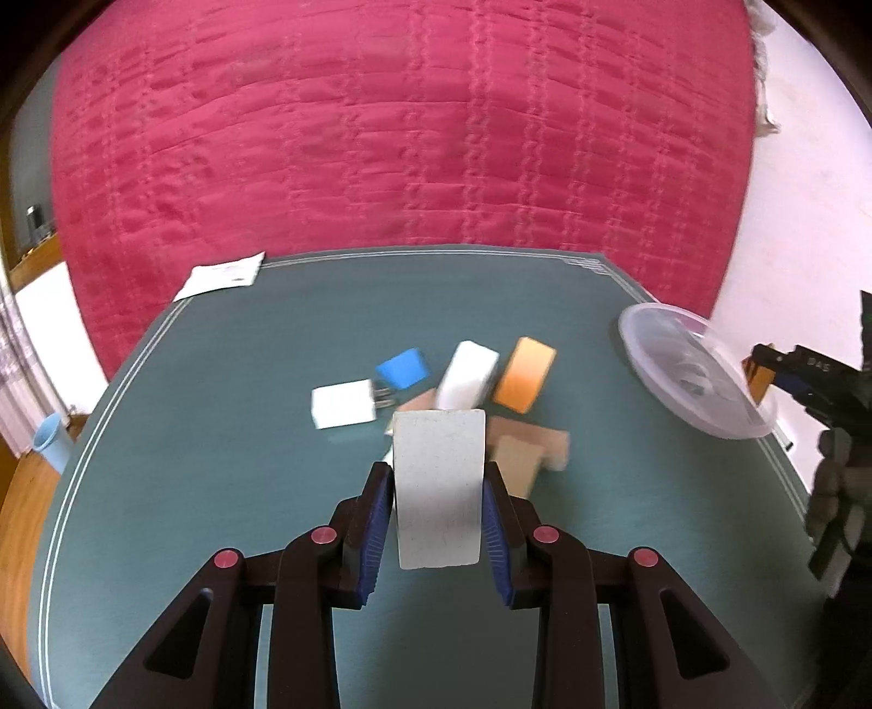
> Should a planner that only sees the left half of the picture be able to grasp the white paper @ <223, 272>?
yes
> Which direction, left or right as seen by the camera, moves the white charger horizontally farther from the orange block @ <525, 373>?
left
